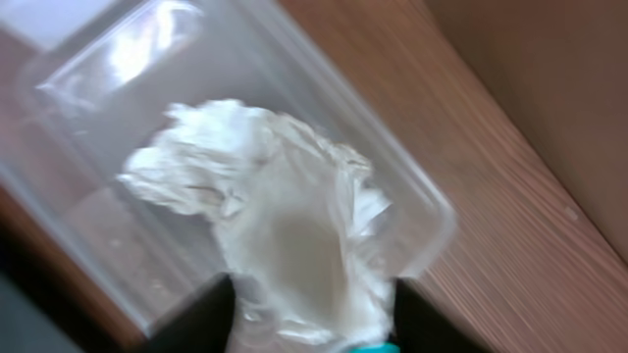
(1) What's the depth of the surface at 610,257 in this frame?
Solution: 12.8 in
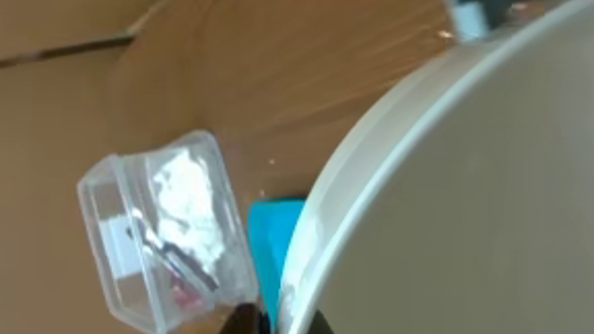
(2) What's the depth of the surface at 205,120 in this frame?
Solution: 26.8 in
